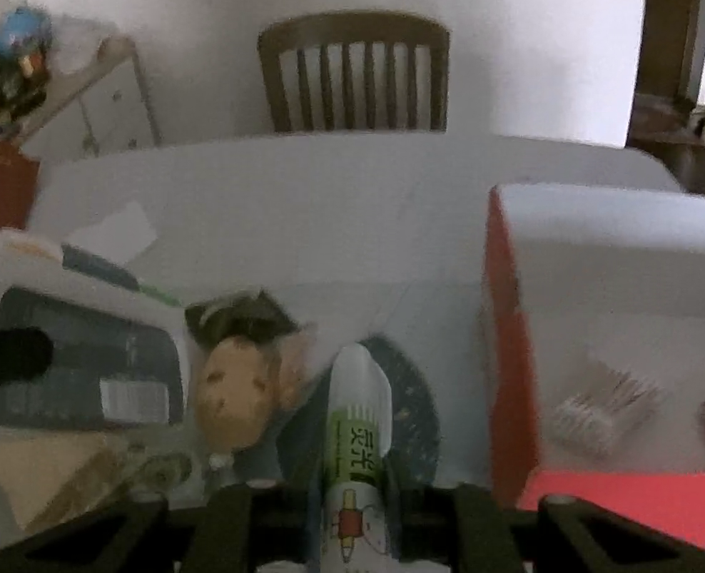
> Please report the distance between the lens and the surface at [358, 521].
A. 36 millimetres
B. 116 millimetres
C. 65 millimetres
B.
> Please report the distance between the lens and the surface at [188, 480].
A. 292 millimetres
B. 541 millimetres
A.
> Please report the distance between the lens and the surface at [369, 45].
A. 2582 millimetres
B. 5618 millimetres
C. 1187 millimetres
C.
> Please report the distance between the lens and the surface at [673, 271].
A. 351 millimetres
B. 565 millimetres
A.
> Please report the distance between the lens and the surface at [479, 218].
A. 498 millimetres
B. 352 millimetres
A.
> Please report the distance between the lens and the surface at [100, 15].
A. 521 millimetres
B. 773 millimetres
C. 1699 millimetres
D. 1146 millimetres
D.
